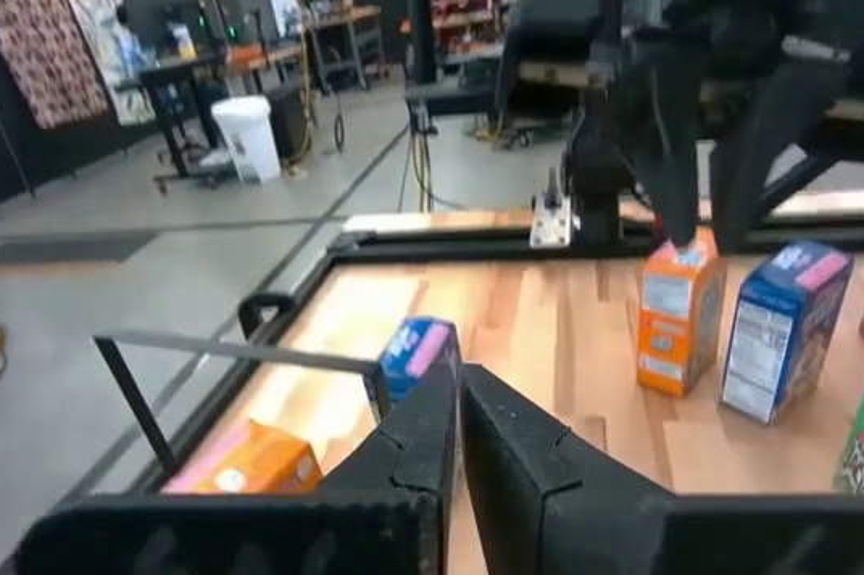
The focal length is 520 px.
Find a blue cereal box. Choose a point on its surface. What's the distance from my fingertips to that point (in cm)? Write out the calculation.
Where the fingertips would meet: at (457, 386), depth ≈ 11.0 cm
Blue cereal box: at (793, 289), depth ≈ 35.0 cm
Forward = object depth - fingertip depth = 35.0 - 11.0 = 24.0 cm
Right of the fingertips ≈ 25.0 cm
Down from the fingertips ≈ -2.3 cm
Distance = √(forward² + right² + down²) = √(24.0² + 25.0² + (-2.3)²) = 34.7 cm
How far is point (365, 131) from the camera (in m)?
5.03
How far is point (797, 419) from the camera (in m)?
0.40
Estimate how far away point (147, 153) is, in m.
5.51
